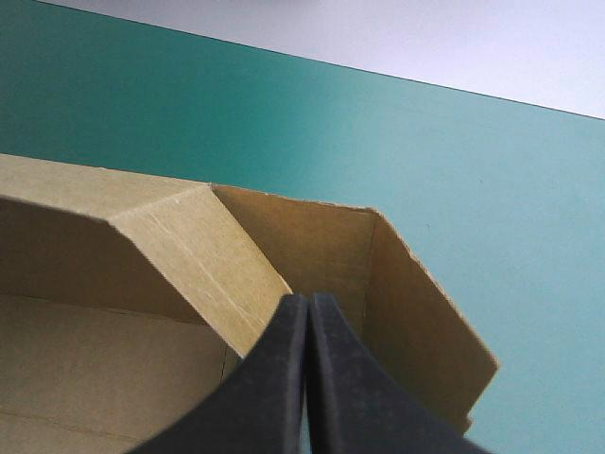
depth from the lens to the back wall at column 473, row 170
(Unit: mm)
approximately 538 millimeters
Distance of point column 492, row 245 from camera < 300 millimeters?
no
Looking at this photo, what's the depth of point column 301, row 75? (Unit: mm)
approximately 628 millimeters
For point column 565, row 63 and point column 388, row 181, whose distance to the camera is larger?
point column 565, row 63
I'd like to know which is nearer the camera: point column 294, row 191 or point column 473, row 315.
point column 473, row 315
